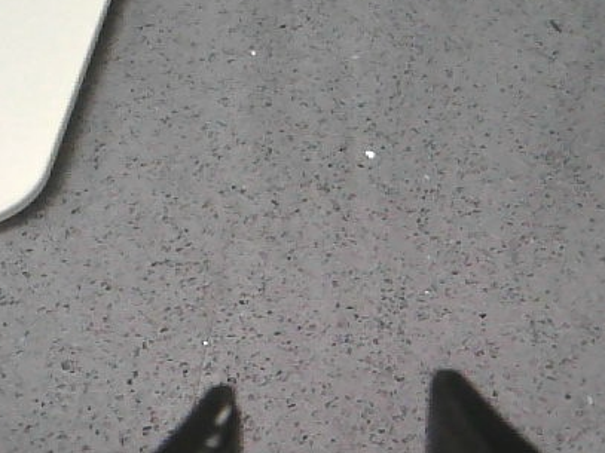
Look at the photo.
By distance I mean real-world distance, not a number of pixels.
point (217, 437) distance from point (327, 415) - 21 cm
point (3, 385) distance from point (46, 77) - 18 cm
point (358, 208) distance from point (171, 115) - 11 cm
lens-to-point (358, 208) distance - 36 cm
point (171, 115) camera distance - 39 cm
